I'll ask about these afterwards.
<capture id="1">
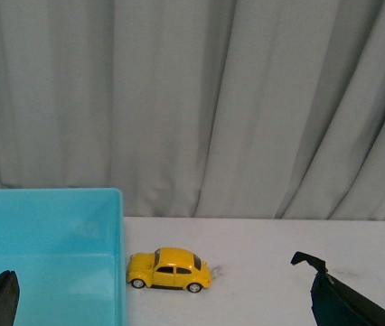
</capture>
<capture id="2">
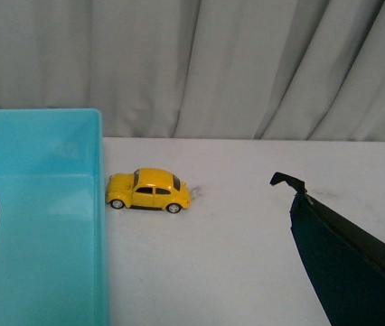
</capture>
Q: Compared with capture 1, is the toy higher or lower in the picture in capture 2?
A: higher
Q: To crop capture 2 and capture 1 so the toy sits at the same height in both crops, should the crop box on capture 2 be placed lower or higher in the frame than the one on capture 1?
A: higher
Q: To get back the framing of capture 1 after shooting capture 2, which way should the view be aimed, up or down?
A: up
